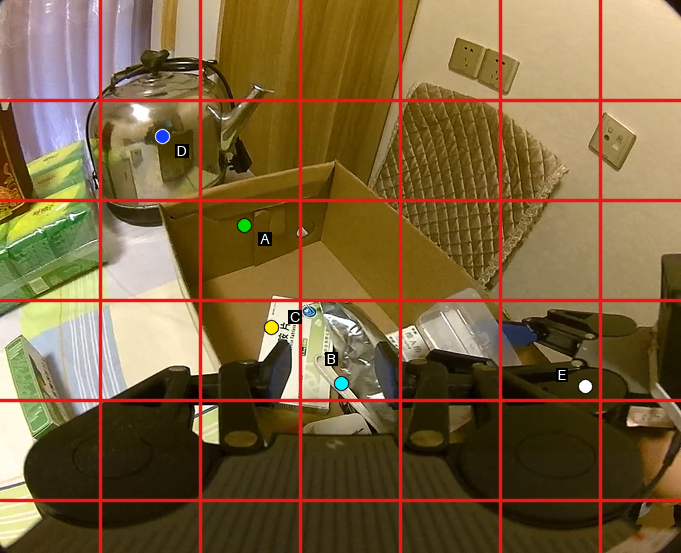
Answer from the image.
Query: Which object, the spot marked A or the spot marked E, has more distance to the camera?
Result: The spot marked A
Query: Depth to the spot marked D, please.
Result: 36.2 cm
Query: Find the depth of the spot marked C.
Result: 31.8 cm
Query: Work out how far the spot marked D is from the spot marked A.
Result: 19.0 cm
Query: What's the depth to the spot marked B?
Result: 28.4 cm
